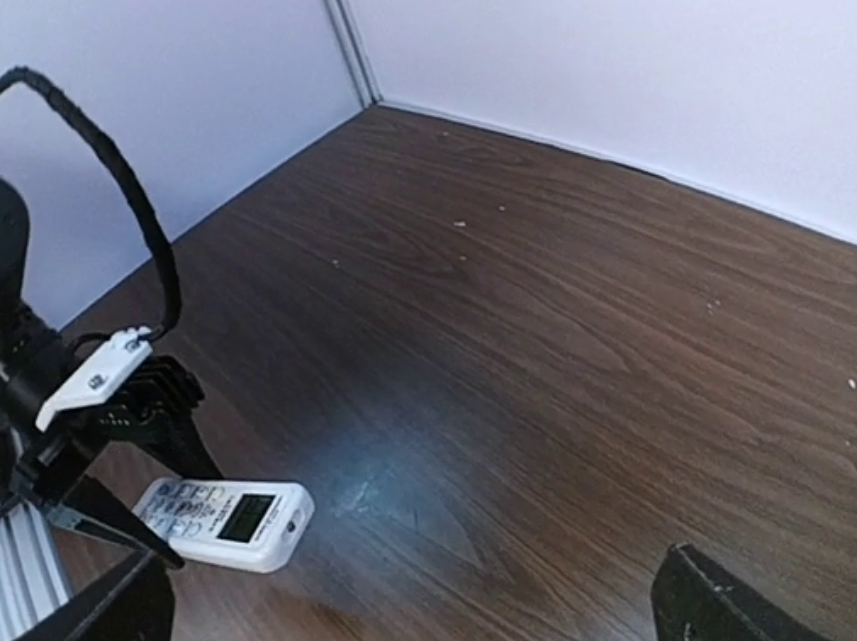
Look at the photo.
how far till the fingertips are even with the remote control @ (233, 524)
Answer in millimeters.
In the gripper's forward direction, the gap from the tips to the remote control @ (233, 524) measures 124 mm.
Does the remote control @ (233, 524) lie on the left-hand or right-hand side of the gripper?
To grasp the remote control @ (233, 524), the jaws have to slide left.
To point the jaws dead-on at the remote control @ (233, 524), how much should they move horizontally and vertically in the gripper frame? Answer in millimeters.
The sideways and vertical offset from the gripper's axis to the remote control @ (233, 524) is 85 mm left and 122 mm down.
